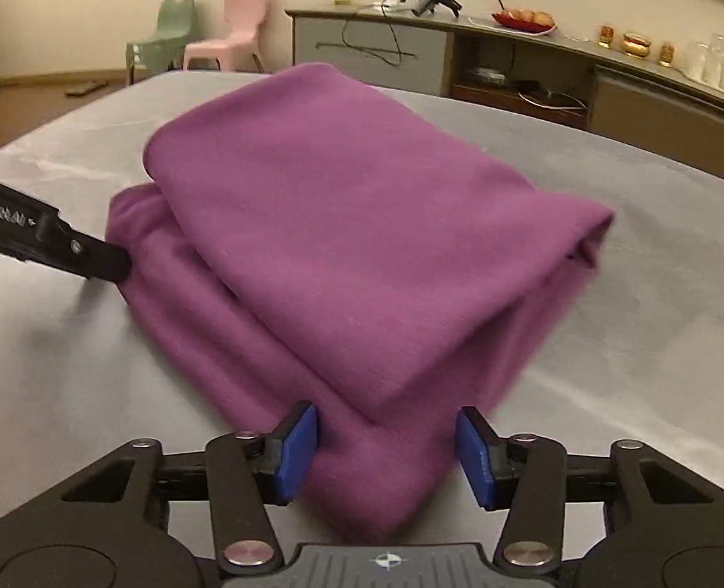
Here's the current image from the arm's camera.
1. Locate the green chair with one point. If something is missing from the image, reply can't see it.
(165, 35)
